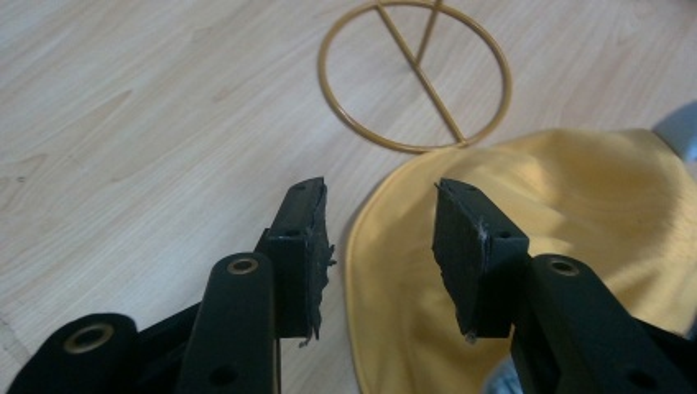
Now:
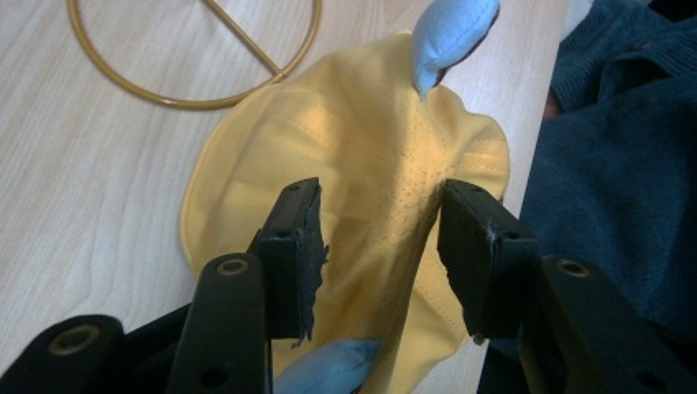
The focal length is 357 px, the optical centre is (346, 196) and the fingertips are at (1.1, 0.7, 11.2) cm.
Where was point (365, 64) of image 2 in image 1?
[606, 133]
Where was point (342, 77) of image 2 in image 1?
[569, 145]
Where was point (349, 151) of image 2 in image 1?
[567, 203]
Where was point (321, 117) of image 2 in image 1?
[537, 172]
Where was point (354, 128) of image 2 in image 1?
[568, 187]
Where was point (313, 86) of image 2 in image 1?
[523, 150]
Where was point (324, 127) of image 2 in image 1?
[541, 179]
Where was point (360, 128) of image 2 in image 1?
[575, 189]
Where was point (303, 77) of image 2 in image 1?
[510, 143]
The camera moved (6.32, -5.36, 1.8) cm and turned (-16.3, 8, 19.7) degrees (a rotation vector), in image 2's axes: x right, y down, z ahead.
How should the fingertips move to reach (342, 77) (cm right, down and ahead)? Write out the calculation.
In image 1: (569, 145)
Lens distortion: small
Corrected for the turn = (569, 145) rotated by (16.3, -8, -19.7) degrees = (478, -26)
Shift in x = 478 - 342 = 136 px
Pixels from centre = 478 - 346 = 132 px
Depth = (focal length * move right - pixels from centre * move ahead) / shift = (357 * 6.32 - 132 * 1.8) / 136 = (2256.24 - 237.6) / 136 = 2018.64 / 136 = 14.8 cm
Right of the camera = (x - centre x) * depth / focal length = (342 - 346) * 14.8 / 357 = -0.2 cm
Down from the camera = (y - centre y) * depth / focal length = (77 - 196) * 14.8 / 357 = -4.9 cm
From the fingertips = (right, down, depth) - fingertips = (-0.2, -4.9, 14.8) - (1.1, 0.7, 11.2) = (-1.3, -5.6, 3.6) cm
Between the fingers? no
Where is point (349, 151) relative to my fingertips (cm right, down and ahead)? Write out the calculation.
In image 1: (567, 203)
Lens distortion: small
Corrected for the turn = (567, 203) rotated by (16.3, -8, -19.7) degrees = (488, 37)
Shift in x = 488 - 349 = 139 px
Pixels from centre = 488 - 346 = 142 px
Depth = (focal length * move right - pixels from centre * move ahead) / shift = (357 * 6.32 - 142 * 1.8) / 139 = (2256.24 - 255.6) / 139 = 2000.64 / 139 = 14.4 cm
Right of the camera = (x - centre x) * depth / focal length = (349 - 346) * 14.4 / 357 = 0.1 cm
Down from the camera = (y - centre y) * depth / focal length = (151 - 196) * 14.4 / 357 = -1.8 cm
From the fingertips = (right, down, depth) - fingertips = (0.1, -1.8, 14.4) - (1.1, 0.7, 11.2) = (-1.0, -2.5, 3.2) cm
Between the fingers? no
